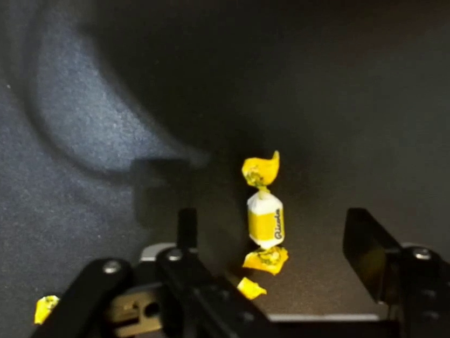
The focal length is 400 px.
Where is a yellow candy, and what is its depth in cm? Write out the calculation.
Position in the image: (263, 259)
Edge pixels: (249, 253), (284, 262)
Apparent size = √((284 − 249)² + (262 − 253)²) = 36 px
Physical size ≈ 1.8 cm
Distance = focal length × physical size ÷ apparent size = 400 × 1.8 ÷ 36 = 20.0 cm
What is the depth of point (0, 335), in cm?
20.3
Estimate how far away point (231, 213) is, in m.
0.19
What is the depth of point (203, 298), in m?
0.09
